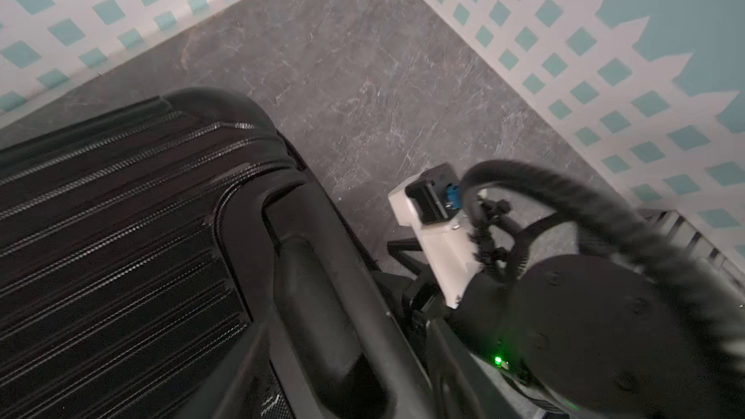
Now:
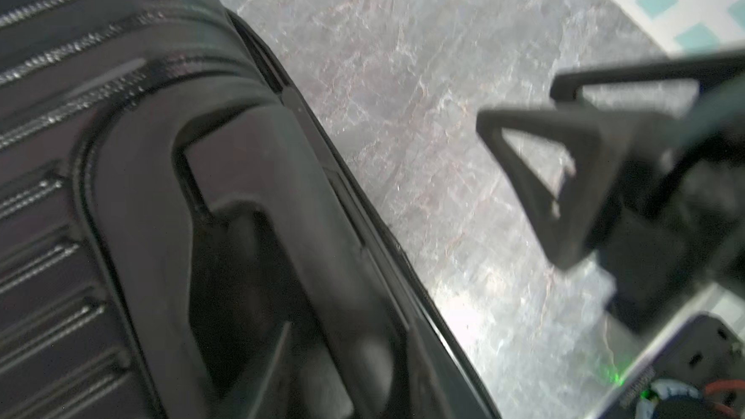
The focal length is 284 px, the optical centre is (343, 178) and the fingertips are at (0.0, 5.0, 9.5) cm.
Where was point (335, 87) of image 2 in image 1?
[347, 155]
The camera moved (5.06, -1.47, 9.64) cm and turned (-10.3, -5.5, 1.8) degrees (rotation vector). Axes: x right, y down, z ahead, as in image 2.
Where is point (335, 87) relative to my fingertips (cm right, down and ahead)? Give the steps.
Same point in image 1: (347, 155)
Lens distortion: small
Corrected for the turn = (347, 155) rotated by (10.3, 5.5, -1.8) degrees = (373, 101)
Parallax in x = 373 - 335 = 38 px
Pixels from centre = 373 - 343 = 30 px
Depth = (focal length · move right - pixels from centre · move ahead) / parallax = (284 · 5.06 - 30 · 9.64) / 38 = (1437.04 - 289.2) / 38 = 1147.84 / 38 = 30.2 cm
Right of the camera ≈ -0.8 cm
Down from the camera ≈ -9.1 cm
From the fingertips = (right, down, depth) - fingertips = (-0.8, -9.1, 30.2) - (0.0, 5.0, 9.5) = (-0.8, -14.1, 20.7) cm
Is that point where the fingertips would close? no
